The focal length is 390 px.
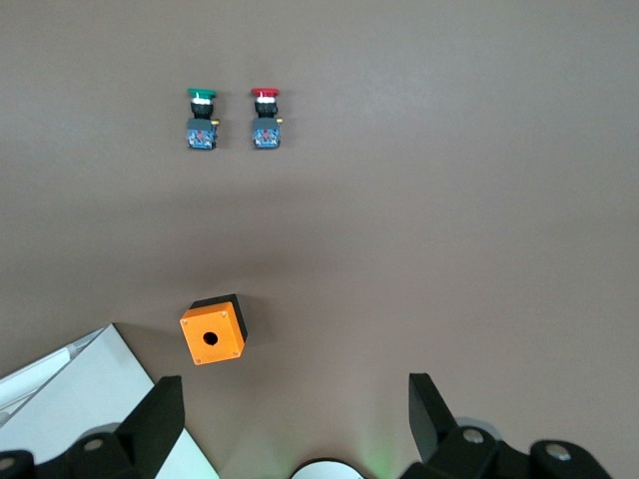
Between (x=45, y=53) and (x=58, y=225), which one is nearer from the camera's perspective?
(x=45, y=53)

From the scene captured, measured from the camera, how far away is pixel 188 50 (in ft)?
1.714

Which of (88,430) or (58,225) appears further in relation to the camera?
(58,225)

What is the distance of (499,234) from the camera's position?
58.7 centimetres

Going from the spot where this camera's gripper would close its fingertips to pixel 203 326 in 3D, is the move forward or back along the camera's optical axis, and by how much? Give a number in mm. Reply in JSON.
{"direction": "forward", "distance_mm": 398}

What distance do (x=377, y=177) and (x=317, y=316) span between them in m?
0.242

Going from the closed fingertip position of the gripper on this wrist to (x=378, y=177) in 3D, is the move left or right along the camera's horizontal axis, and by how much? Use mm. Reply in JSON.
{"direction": "right", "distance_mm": 94}

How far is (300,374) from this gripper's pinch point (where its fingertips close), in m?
0.519

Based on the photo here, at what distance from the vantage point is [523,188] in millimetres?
568

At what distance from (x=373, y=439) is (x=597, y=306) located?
1.436 feet

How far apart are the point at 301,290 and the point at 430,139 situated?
30.0cm

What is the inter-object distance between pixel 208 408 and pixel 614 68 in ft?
2.669

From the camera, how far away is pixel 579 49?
51.7 centimetres

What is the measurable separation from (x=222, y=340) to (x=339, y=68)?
42.2 centimetres

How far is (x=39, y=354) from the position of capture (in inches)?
25.32

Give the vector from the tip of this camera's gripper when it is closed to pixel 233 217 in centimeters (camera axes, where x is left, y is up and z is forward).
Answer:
(12.3, 9.6, 42.0)

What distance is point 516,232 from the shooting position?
586 millimetres

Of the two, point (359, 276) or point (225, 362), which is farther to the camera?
point (225, 362)

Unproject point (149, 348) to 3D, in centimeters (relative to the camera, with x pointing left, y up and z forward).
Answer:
(28.8, -18.0, 64.2)

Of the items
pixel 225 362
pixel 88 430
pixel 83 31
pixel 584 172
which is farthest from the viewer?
pixel 225 362

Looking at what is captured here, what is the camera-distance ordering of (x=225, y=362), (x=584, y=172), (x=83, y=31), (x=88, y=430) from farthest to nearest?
1. (x=225, y=362)
2. (x=584, y=172)
3. (x=83, y=31)
4. (x=88, y=430)

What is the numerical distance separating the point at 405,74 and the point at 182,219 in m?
0.385

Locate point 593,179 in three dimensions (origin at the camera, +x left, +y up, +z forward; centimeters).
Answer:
(-40.0, 9.1, 56.3)

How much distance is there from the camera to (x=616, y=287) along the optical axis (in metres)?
0.608

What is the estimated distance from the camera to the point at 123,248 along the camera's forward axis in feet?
1.957

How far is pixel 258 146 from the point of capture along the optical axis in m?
0.532

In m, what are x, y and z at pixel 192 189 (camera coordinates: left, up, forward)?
(0.192, 0.077, 0.573)
